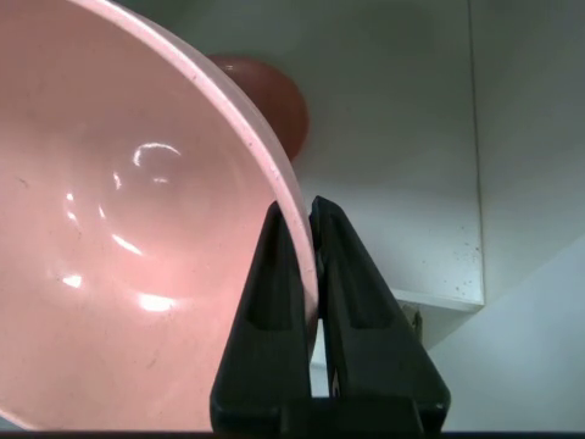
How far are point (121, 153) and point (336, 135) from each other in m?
0.22

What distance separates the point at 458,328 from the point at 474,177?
120 mm

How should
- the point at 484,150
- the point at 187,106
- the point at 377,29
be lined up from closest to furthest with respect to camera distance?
the point at 187,106
the point at 484,150
the point at 377,29

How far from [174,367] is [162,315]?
0.02m

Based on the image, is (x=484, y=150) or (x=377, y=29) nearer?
(x=484, y=150)

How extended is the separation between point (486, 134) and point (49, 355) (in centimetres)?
32.0

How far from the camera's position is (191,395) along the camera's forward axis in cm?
14.4

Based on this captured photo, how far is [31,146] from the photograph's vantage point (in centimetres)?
15.2

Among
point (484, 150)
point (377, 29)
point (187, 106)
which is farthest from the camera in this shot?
point (377, 29)

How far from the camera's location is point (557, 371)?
0.18 m

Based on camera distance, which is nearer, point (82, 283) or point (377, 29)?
point (82, 283)

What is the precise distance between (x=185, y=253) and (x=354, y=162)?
7.94 inches

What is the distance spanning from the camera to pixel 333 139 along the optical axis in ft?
1.12

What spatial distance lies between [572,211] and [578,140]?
34mm

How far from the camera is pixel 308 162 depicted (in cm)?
33.2

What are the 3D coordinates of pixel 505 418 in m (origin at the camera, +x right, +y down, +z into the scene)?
(0.120, 0.113, 0.227)

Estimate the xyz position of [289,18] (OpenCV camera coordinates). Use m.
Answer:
(-0.004, -0.213, 0.420)

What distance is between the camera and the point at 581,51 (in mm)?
199

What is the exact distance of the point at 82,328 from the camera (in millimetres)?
160

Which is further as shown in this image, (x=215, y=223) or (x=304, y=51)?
(x=304, y=51)

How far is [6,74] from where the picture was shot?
131 mm

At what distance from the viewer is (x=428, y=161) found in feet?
1.07

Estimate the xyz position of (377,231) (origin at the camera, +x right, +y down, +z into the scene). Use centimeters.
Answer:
(6.4, 0.9, 30.3)
